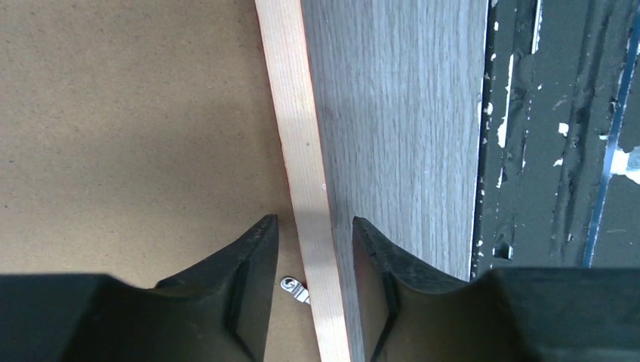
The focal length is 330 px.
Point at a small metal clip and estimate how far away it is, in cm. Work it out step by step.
Pixel: (292, 286)
Endpoints: (283, 279), (309, 299)
Size in the image = √((309 − 283)² + (299 − 279)²) = 33 px
Real size ≈ 1.7 cm
Depth = focal length × real size / size in the image = 330 × 1.7 / 33 = 17.0 cm
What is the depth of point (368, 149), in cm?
15.0
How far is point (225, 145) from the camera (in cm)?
14.5
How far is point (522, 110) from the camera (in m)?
0.146
